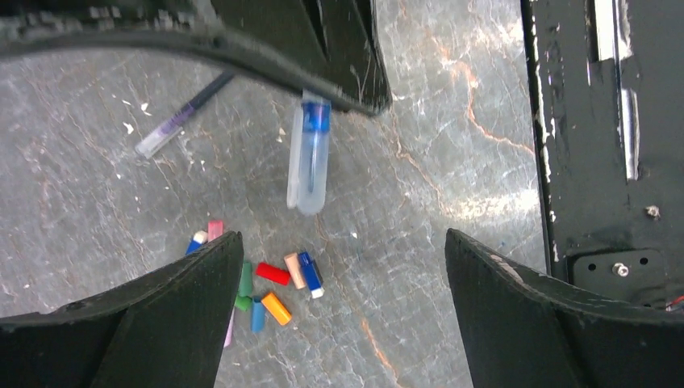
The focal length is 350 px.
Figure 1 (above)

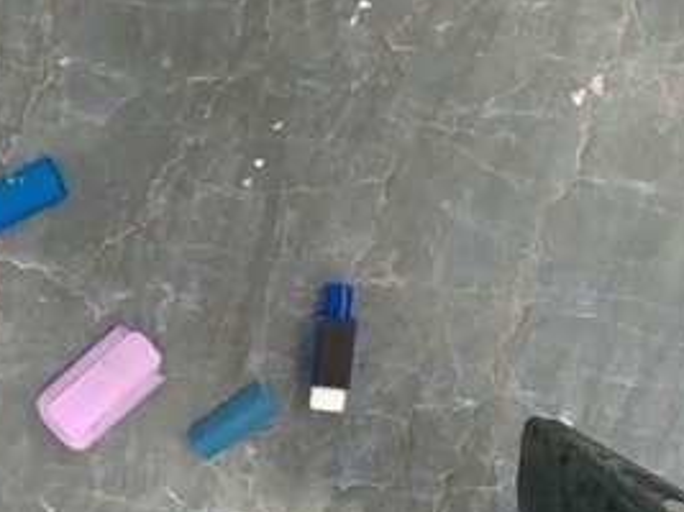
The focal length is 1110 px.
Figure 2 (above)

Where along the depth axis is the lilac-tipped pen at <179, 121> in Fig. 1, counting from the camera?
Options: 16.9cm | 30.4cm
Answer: 30.4cm
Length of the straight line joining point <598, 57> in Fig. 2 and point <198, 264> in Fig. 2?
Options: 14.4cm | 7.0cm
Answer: 14.4cm
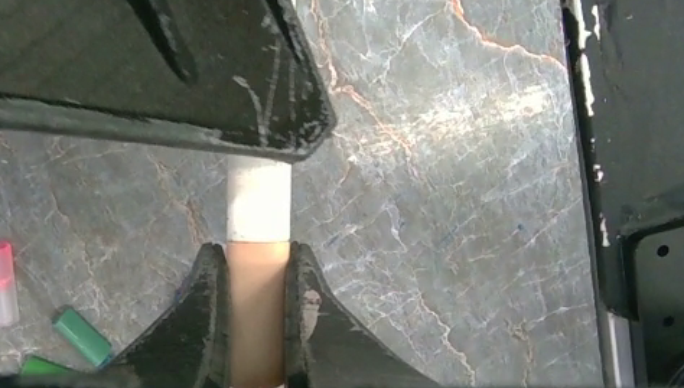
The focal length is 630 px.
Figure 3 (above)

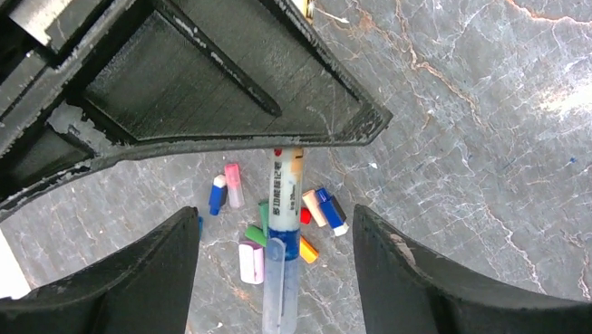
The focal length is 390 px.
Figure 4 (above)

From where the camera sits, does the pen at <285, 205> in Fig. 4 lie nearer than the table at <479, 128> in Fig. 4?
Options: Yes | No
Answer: Yes
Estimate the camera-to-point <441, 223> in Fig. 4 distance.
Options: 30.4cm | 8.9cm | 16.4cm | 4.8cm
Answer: 30.4cm
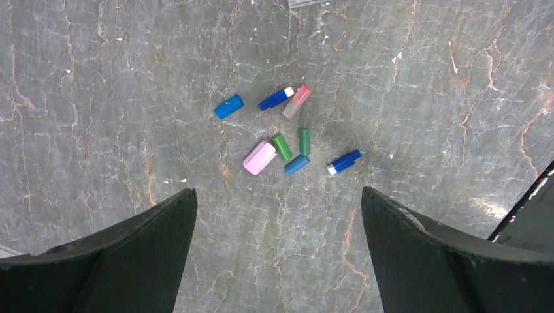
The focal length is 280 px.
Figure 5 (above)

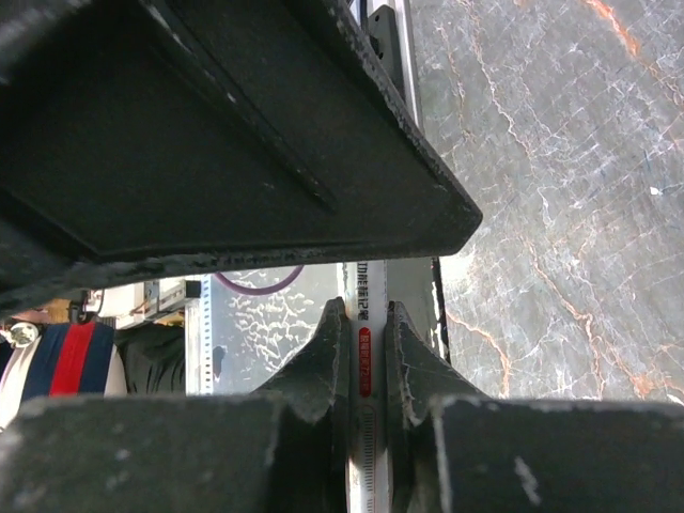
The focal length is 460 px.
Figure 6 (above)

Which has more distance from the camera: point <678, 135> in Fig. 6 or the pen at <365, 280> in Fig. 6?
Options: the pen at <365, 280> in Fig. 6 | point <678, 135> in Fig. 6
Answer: point <678, 135> in Fig. 6
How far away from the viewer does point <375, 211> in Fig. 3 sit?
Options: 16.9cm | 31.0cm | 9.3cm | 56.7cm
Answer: 31.0cm
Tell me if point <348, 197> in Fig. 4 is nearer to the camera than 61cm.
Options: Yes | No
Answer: Yes
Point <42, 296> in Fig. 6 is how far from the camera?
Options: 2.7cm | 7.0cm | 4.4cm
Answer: 7.0cm
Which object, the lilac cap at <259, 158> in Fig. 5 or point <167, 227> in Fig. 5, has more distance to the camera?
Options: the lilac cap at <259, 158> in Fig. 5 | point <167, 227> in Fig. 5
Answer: the lilac cap at <259, 158> in Fig. 5
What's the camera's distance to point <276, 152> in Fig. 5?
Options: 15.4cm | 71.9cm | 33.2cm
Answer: 33.2cm
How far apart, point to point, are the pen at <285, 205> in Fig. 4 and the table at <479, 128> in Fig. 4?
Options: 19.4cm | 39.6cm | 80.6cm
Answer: 19.4cm
